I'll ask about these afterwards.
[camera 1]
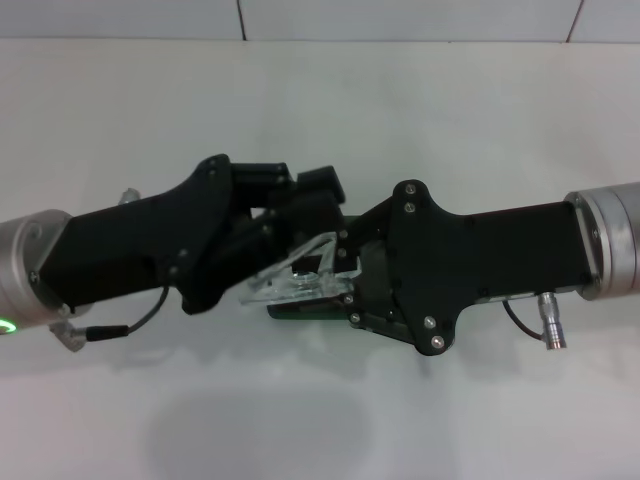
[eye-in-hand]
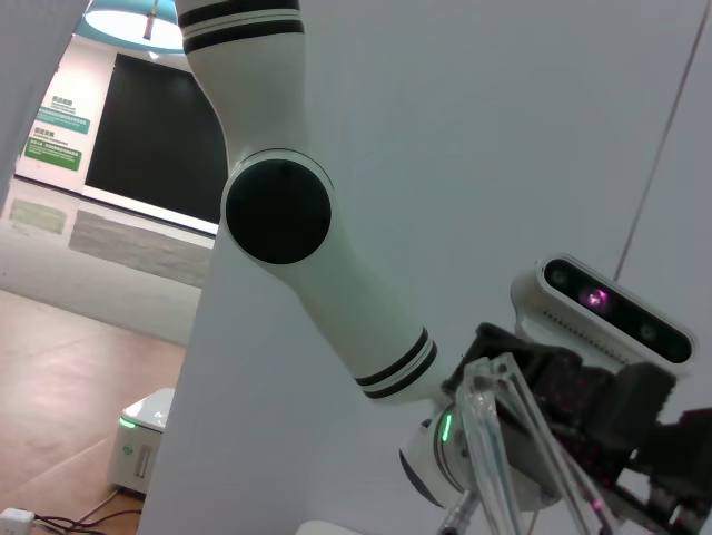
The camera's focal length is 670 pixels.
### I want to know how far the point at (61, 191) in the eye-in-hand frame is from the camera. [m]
That's 4.20m.

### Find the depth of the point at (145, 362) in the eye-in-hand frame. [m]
About 2.84m from the camera.

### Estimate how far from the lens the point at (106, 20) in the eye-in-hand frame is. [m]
It's 4.09m away.

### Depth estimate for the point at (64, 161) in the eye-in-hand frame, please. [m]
I'd say 4.01m.

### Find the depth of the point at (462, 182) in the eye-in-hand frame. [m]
It's 0.66m away.

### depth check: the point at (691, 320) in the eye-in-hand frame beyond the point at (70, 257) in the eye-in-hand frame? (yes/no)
no

